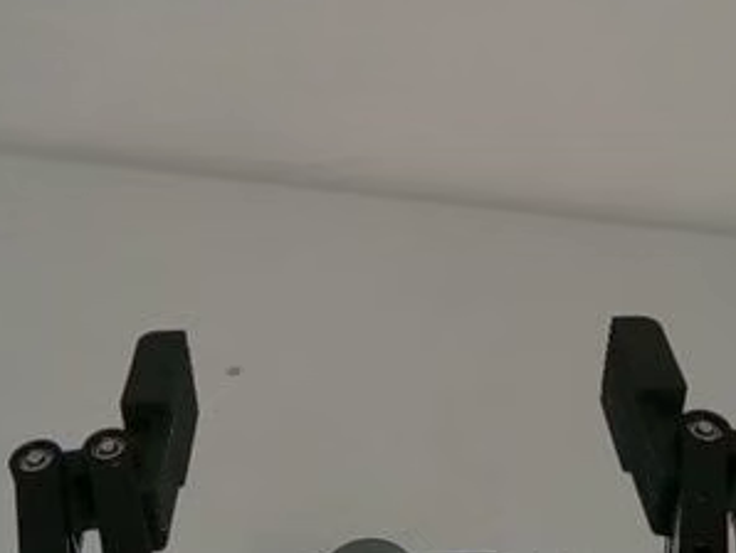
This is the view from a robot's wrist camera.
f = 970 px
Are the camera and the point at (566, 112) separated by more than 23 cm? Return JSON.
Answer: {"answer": true}
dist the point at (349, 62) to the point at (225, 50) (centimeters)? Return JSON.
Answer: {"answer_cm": 6}
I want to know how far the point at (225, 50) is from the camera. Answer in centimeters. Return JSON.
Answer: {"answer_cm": 48}
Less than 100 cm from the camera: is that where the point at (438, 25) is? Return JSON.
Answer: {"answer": true}
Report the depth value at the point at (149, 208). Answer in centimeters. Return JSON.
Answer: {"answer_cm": 47}
